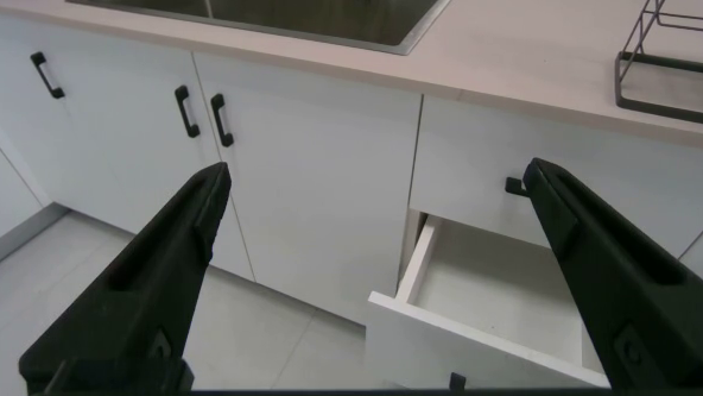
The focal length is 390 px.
- the depth at pixel (38,270)?
- Roughly 1.103 m.
- How far back from the lens is pixel (474,140)?
- Roughly 0.510 m.
- Is pixel (7,174) or pixel (353,269) the nearer one?
- Pixel (353,269).
